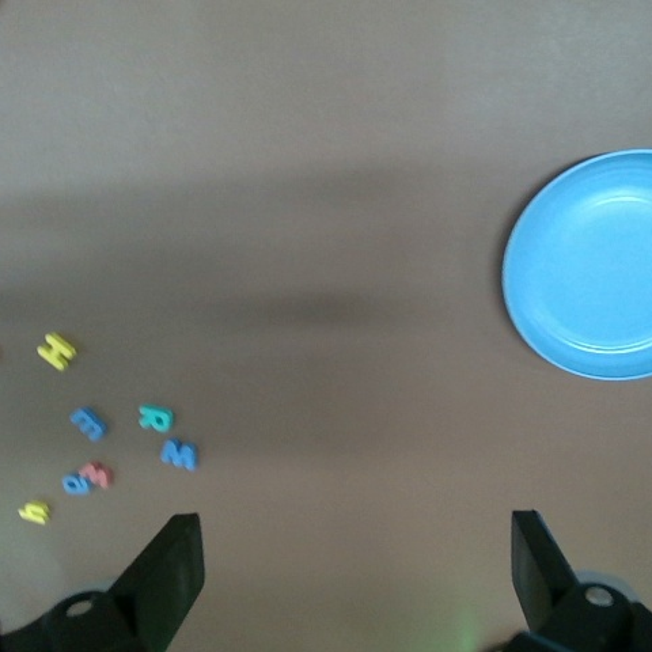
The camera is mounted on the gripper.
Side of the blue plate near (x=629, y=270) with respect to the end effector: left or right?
Right.
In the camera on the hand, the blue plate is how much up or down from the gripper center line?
3.0 inches up.
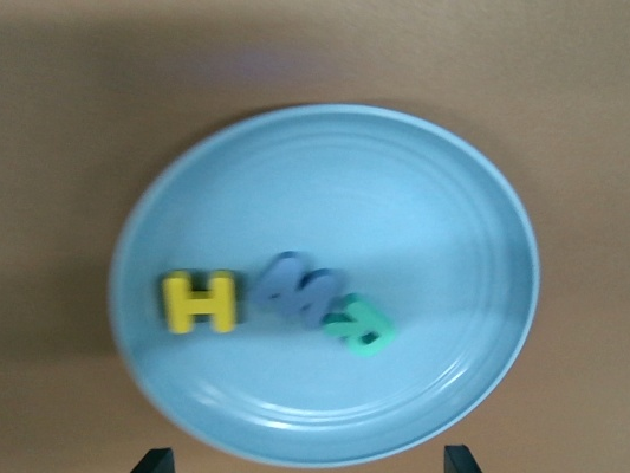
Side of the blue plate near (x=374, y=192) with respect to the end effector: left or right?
Right.
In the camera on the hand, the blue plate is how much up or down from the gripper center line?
3.8 inches up.
